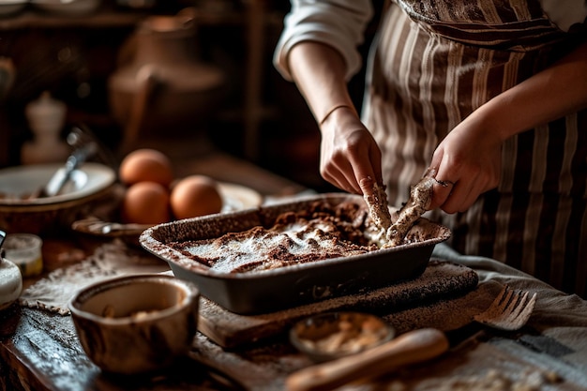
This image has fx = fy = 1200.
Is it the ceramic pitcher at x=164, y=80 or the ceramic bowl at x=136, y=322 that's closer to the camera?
The ceramic bowl.
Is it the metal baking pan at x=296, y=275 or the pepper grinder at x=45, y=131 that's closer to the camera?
The metal baking pan.
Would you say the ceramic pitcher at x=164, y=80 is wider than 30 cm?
Nope.
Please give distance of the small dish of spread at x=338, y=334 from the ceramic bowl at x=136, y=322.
Roughly 17.7 cm.
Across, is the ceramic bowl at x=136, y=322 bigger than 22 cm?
Nope.
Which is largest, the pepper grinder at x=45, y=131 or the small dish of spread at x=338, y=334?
The pepper grinder.
